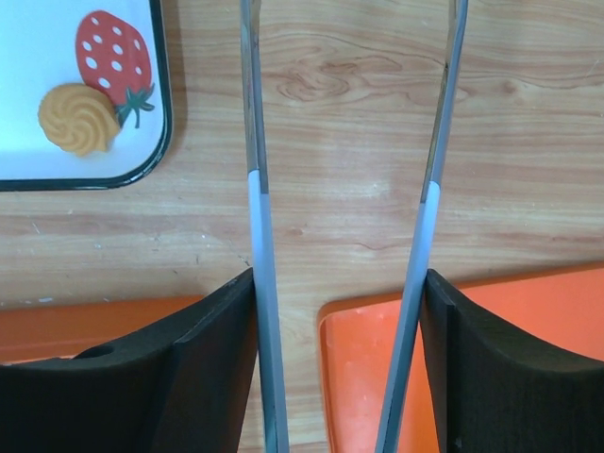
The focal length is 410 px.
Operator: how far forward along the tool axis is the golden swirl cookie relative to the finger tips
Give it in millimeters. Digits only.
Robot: 112
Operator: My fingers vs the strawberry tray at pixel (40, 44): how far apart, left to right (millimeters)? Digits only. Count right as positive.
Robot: -176
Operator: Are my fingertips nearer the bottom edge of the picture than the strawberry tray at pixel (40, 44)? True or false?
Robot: true
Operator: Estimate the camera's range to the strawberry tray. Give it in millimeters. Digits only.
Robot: 229
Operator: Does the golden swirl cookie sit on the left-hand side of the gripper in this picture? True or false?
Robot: true
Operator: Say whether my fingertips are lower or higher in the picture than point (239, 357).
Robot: higher
